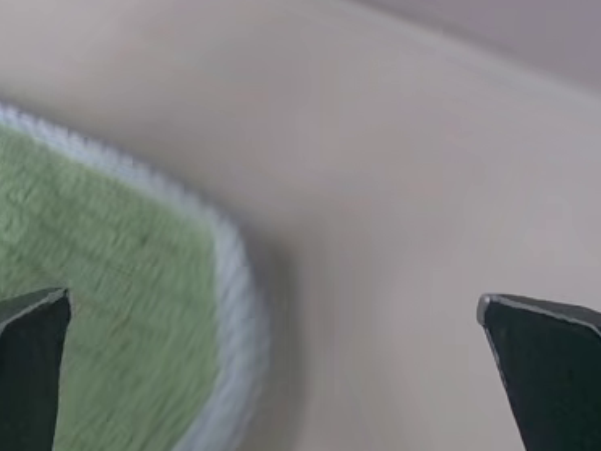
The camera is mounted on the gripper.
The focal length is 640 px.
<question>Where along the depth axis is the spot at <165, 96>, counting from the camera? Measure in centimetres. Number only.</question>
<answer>21.9</answer>
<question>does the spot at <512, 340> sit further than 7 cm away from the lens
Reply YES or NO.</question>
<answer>YES</answer>
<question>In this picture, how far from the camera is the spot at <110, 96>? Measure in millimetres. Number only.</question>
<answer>219</answer>
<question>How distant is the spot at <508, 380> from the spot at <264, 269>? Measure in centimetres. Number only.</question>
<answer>9.8</answer>
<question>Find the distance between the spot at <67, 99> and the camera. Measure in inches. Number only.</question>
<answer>8.6</answer>
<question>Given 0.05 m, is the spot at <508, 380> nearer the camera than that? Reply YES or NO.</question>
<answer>NO</answer>
